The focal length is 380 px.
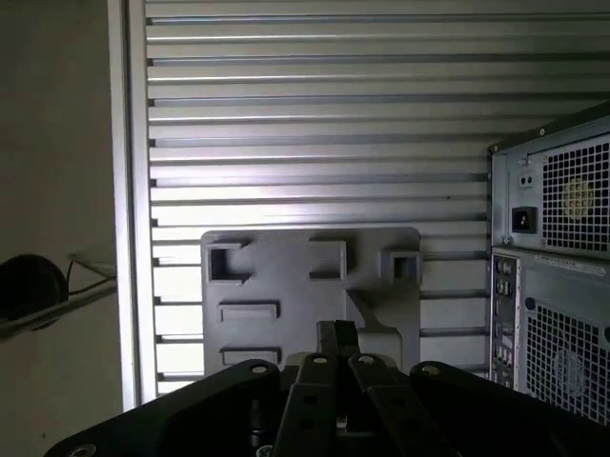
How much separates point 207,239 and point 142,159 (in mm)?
103

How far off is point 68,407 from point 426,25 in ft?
4.595

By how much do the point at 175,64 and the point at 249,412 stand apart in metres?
0.359

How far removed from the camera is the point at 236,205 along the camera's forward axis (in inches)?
14.79

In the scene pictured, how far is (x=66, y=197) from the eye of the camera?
3.764ft

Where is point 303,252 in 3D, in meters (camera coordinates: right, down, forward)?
(-0.002, 0.020, 0.371)

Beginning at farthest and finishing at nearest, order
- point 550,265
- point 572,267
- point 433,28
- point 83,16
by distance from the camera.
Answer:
point 83,16
point 433,28
point 550,265
point 572,267

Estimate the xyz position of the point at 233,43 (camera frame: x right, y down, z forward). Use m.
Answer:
(-0.070, -0.186, 0.367)

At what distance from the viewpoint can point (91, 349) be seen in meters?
1.155

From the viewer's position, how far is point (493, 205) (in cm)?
36.9

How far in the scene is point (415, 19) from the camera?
0.365 m

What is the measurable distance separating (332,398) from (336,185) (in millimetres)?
294

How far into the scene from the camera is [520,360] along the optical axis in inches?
12.71

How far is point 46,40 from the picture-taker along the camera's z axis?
1.128 m

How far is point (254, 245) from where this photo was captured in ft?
1.219

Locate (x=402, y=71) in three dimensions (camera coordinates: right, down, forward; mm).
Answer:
(95, -158, 369)

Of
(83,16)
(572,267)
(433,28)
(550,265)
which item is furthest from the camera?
(83,16)

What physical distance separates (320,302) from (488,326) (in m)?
0.175

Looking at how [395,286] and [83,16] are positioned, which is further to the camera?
[83,16]

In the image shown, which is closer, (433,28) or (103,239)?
(433,28)

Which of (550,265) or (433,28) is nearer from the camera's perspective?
(550,265)

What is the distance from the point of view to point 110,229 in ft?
3.774

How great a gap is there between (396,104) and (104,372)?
1.204 metres
